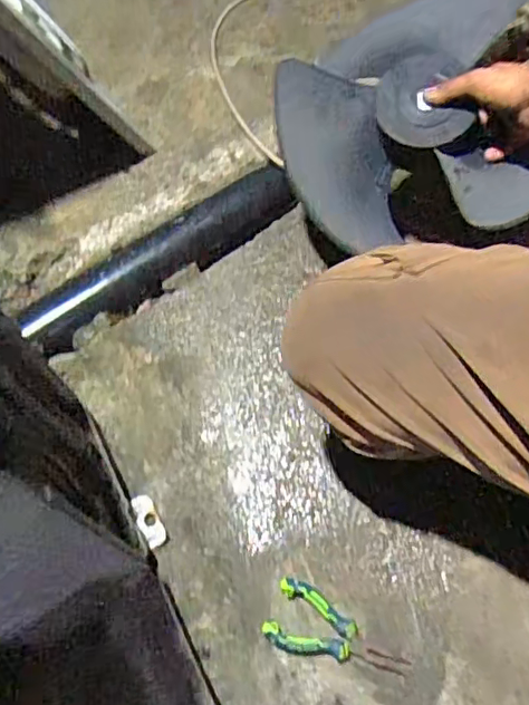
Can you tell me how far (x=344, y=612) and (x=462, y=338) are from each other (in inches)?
15.12

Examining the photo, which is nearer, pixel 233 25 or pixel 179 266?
pixel 179 266

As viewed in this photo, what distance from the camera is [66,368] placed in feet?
2.697

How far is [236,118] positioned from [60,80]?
292mm

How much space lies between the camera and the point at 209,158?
39.70 inches

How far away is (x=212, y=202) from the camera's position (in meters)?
0.979

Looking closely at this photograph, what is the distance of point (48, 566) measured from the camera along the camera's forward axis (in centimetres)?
61.2

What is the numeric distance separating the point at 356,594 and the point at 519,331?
0.391 meters

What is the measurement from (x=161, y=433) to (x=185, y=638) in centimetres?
23.8

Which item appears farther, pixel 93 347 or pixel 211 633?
pixel 93 347

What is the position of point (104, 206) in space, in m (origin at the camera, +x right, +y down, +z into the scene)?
(-0.244, -0.224, 0.979)

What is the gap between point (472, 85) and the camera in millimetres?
703

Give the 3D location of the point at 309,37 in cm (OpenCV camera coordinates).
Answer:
(8.2, -57.1, 113.0)

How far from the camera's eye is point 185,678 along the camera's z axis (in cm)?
65.9

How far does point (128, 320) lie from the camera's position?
0.895 metres

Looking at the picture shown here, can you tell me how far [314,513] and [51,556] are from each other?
0.303 metres

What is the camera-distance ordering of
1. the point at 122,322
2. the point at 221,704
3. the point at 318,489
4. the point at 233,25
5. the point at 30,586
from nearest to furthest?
the point at 30,586 < the point at 221,704 < the point at 318,489 < the point at 122,322 < the point at 233,25

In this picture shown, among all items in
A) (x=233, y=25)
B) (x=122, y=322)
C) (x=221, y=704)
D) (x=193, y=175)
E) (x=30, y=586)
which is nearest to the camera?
(x=30, y=586)

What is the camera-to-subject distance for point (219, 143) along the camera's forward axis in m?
1.017

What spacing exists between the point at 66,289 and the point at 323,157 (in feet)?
1.352

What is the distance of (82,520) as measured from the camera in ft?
2.117

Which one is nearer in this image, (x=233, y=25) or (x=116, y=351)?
(x=116, y=351)

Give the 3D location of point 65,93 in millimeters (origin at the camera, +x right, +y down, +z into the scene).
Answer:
(-270, -354, 866)
